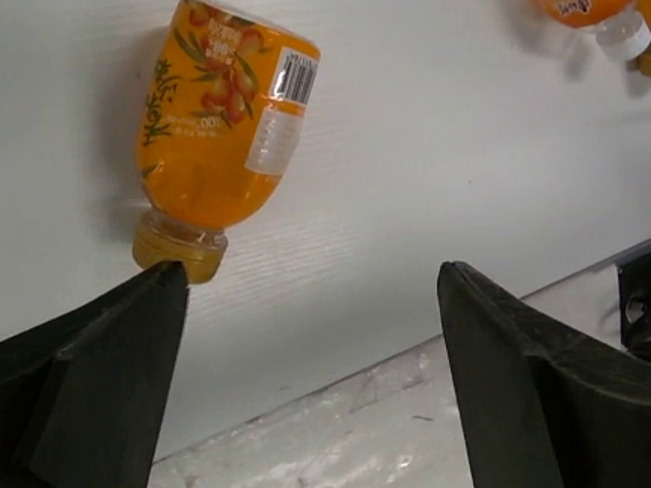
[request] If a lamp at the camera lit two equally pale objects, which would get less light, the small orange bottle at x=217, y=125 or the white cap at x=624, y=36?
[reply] The white cap.
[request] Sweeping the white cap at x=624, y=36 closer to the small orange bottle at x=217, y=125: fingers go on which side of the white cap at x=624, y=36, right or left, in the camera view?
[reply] Right.
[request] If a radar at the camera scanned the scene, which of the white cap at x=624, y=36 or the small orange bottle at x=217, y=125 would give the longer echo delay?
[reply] The white cap.
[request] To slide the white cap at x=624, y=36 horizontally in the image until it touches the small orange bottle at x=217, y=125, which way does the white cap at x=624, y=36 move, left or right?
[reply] Left.
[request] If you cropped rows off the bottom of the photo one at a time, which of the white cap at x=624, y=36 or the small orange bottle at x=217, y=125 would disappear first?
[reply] The small orange bottle.
